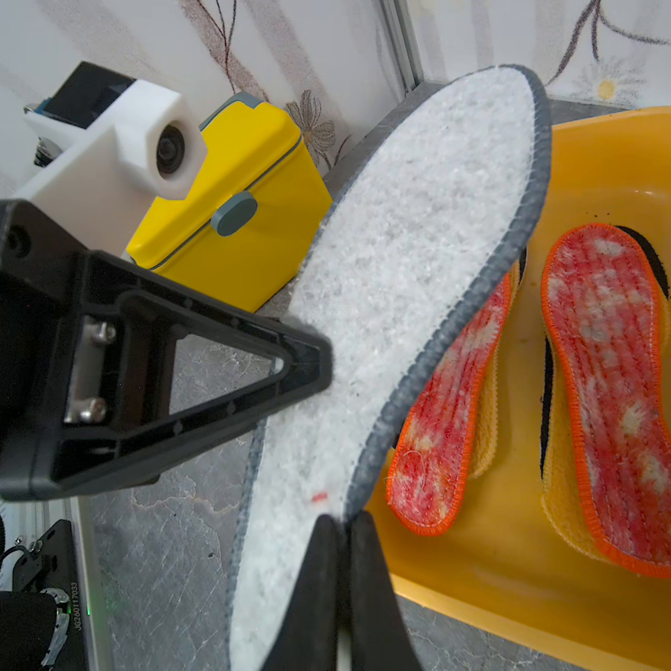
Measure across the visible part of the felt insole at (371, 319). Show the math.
Real size ≈ 15.8 cm
Edges: (237, 538), (525, 69)
Size in pixels = √((525 − 237)² + (538 − 69)²) = 550 px
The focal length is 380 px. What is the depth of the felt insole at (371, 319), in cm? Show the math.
Depth = focal length × real size / size in pixels = 380 × 15.8 / 550 = 10.9 cm
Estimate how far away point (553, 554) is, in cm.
23.2
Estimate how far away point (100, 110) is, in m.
0.132
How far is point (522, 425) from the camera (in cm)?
27.8
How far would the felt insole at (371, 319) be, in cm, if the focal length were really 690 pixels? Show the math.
Depth = focal length × real size / size in pixels = 690 × 15.8 / 550 = 19.8 cm
